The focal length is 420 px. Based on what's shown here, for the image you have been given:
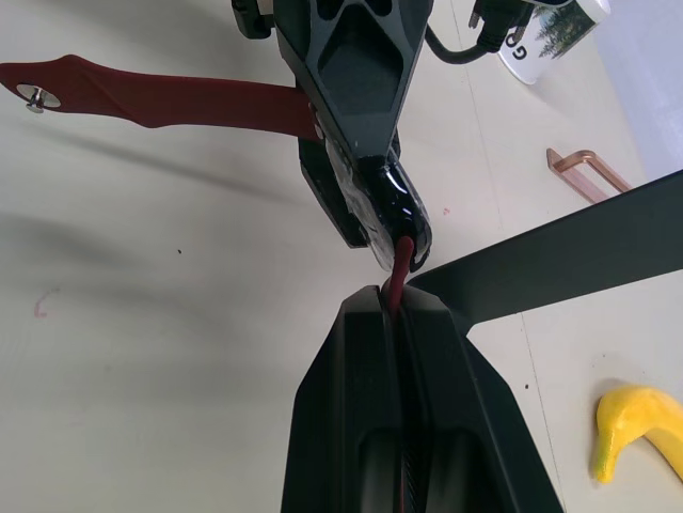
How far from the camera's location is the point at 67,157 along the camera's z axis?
15.2 cm

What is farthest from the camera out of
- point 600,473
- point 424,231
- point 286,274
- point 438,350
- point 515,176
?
point 515,176

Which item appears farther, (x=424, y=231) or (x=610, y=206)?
(x=610, y=206)

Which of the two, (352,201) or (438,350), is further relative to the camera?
(352,201)

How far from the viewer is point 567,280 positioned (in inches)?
6.67

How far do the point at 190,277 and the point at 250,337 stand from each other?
0.033 metres

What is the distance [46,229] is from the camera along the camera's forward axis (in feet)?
0.460

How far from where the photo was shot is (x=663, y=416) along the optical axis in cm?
29.9

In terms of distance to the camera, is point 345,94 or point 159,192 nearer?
point 345,94

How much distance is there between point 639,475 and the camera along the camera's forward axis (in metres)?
0.301

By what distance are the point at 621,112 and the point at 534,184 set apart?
399mm

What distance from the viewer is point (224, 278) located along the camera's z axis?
0.171m

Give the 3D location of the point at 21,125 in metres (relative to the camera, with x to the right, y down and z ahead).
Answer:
(-0.112, -0.045, 0.146)

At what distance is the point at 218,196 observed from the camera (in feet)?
0.600

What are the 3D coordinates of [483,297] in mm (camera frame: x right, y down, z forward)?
(68, 21, 201)

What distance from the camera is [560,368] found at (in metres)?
0.297

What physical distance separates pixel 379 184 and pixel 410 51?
0.027m

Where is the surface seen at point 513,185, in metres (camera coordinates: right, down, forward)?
(0.148, -0.058, 0.358)

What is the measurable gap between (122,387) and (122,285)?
35mm

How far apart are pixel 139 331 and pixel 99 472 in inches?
1.72

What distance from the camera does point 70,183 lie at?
0.150 m

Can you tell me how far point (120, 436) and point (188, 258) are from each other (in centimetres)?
6.6

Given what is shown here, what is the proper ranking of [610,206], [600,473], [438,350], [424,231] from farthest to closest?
[600,473] > [610,206] > [424,231] > [438,350]
